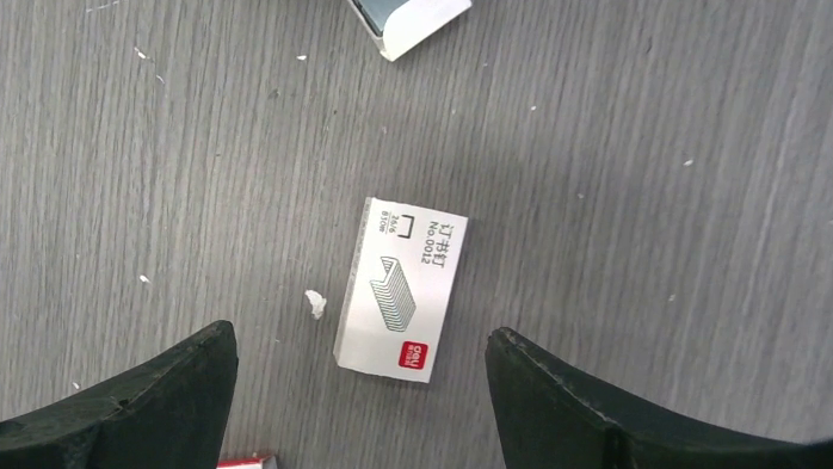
For the fingertips to be even with the closed white staple box near [401, 290], the arm must advance 0.7in.
The left/right gap between the gripper fingers and the closed white staple box near [401, 290] measures 0.5in to the right.
